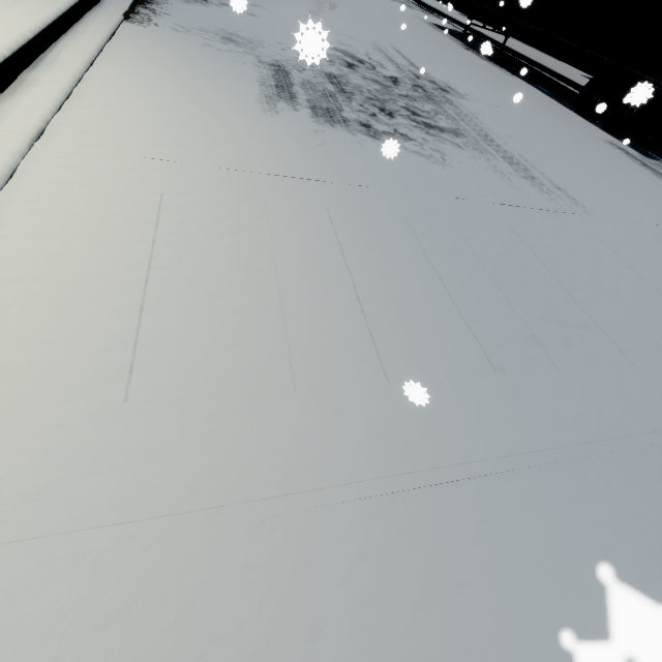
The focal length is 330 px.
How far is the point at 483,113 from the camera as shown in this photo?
23.5ft

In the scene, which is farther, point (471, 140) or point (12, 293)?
point (471, 140)

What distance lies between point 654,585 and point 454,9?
3669cm

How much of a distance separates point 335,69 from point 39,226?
6.55 m

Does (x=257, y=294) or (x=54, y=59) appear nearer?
(x=257, y=294)

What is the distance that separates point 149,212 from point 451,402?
2542mm

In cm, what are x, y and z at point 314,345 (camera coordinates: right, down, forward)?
(-10, 9, 207)

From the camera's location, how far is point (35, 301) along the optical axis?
1801 mm

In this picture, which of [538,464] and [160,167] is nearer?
[538,464]

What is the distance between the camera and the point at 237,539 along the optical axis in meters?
1.34

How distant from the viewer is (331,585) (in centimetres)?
132

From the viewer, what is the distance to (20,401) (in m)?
1.47

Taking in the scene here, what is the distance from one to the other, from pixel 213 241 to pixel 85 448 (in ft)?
5.17

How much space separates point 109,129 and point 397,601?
418cm

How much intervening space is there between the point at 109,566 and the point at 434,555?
1308 millimetres

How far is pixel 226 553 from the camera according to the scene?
1306 millimetres

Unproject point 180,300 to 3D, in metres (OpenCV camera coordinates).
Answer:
(-0.93, -0.19, 2.04)

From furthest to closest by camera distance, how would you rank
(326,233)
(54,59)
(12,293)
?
1. (54,59)
2. (326,233)
3. (12,293)

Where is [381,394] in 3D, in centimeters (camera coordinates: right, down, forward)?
(29, 37, 195)

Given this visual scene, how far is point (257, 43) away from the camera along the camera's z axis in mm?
6352

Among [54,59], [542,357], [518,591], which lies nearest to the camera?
[518,591]

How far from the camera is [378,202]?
11.3 ft

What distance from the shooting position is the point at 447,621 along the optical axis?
52.6 inches
